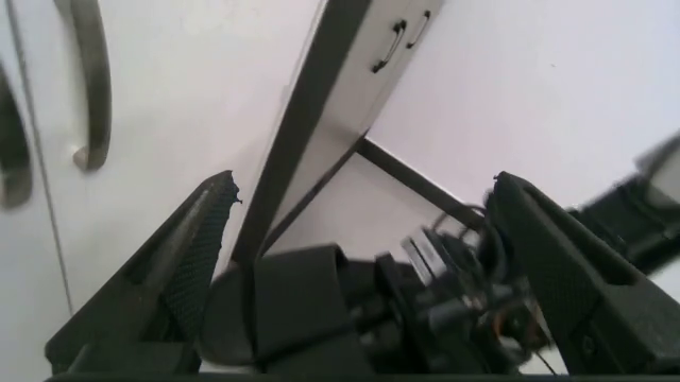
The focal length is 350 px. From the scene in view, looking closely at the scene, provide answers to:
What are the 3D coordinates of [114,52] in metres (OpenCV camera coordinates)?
(-0.144, -0.092, 0.222)

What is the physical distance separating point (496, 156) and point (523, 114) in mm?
198

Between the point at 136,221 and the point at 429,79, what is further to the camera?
the point at 429,79

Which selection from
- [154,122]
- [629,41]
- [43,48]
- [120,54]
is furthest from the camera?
[629,41]

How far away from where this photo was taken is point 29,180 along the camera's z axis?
0.20 m

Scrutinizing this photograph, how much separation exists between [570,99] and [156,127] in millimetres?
1415

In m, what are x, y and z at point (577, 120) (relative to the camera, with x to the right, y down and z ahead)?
(0.896, -0.279, 1.269)

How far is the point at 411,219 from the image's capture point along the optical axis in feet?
4.86

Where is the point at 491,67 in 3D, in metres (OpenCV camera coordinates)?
(0.575, -0.476, 1.275)

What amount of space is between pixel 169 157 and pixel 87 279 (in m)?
0.12

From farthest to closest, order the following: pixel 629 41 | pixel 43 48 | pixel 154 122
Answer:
pixel 629 41, pixel 154 122, pixel 43 48

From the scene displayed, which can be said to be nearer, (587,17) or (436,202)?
(587,17)

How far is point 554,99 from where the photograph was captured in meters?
1.26

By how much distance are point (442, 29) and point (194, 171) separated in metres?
1.20

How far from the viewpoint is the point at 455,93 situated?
1364 mm

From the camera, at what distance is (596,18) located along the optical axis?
3.618ft

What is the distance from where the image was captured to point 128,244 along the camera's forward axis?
1.012 feet

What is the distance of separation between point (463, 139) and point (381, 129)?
0.35 meters

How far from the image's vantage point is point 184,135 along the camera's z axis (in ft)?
1.07

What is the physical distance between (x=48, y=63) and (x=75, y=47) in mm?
18

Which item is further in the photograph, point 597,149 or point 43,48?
point 597,149

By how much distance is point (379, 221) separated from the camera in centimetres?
140.7

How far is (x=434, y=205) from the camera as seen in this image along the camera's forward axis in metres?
1.59
